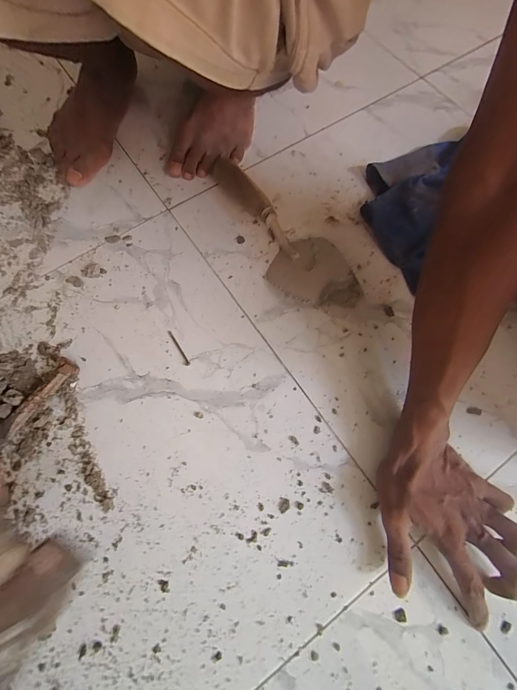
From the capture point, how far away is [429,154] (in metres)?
0.44

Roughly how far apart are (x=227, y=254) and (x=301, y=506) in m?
0.31

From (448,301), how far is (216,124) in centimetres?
40.0

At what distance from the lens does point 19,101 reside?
0.48m

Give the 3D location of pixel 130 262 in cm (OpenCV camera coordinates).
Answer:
(-17.0, -10.9, 39.6)

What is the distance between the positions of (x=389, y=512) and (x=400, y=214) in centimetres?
35.5

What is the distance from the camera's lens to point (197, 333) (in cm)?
36.6

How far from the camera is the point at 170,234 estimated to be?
410mm

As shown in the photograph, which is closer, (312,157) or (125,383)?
(125,383)

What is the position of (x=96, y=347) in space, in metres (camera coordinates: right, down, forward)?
(-0.195, 0.003, 0.359)

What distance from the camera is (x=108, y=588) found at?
0.29 m

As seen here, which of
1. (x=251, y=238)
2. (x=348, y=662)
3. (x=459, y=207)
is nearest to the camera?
(x=459, y=207)

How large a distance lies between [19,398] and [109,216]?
260mm

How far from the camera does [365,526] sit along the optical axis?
0.30 meters

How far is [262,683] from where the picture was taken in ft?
0.87

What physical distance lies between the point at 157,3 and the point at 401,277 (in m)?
0.35

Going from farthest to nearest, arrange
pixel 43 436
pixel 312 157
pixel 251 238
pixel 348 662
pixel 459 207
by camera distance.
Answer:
pixel 312 157 → pixel 251 238 → pixel 43 436 → pixel 348 662 → pixel 459 207

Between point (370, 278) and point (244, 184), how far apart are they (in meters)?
0.20

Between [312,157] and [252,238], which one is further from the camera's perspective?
[312,157]

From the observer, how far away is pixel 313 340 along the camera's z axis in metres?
0.36

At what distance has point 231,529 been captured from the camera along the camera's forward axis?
30.2 cm

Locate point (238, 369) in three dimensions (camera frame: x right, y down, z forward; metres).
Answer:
(-0.024, 0.029, 0.352)

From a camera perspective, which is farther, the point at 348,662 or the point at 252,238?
the point at 252,238
